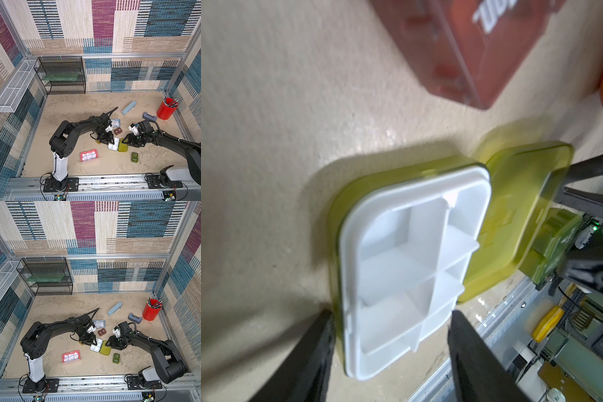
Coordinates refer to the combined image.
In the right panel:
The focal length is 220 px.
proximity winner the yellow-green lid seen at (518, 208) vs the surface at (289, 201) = The surface at (289, 201).
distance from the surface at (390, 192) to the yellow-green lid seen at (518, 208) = 10.6 cm.
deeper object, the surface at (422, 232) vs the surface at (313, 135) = The surface at (422, 232).
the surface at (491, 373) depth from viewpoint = 6.9 cm.
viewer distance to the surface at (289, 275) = 7.1 cm.
